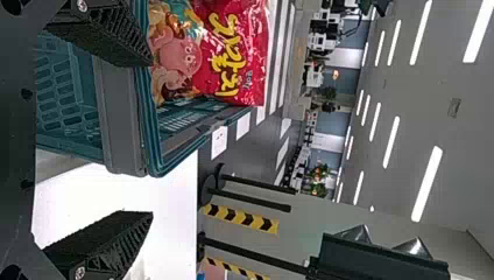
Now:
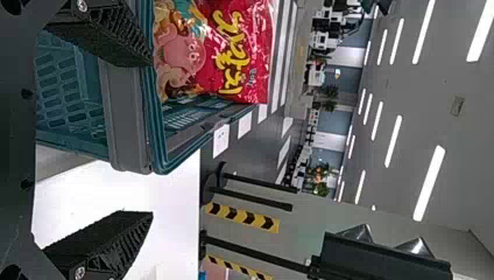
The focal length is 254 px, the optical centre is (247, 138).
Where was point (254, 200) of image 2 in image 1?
[252, 201]
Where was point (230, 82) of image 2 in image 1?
[226, 84]
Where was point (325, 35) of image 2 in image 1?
[323, 36]
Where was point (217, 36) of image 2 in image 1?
[213, 39]
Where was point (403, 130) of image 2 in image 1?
[401, 130]
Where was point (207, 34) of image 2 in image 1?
[203, 37]
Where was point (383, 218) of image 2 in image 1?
[382, 219]
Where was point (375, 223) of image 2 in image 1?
[374, 224]
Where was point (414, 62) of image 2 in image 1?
[411, 63]
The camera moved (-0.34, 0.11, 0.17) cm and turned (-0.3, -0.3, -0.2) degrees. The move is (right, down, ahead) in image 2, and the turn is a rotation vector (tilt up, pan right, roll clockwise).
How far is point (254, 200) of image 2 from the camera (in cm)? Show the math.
Same point in image 1: (252, 201)
Lens distortion: small
Without the rotation = (252, 201) rotated by (0.3, 0.3, 0.2) degrees = (253, 200)
Shift in x = 253 - 254 = -1 px, too small to triangulate
Estimated depth ≈ 246.0 cm
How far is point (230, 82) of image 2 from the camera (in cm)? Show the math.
Same point in image 1: (226, 84)
Lens distortion: small
Without the rotation = (226, 84) rotated by (0.3, 0.3, 0.2) degrees = (228, 83)
Shift in x = 228 - 230 = -2 px, too small to triangulate
Estimated depth ≈ 37.9 cm
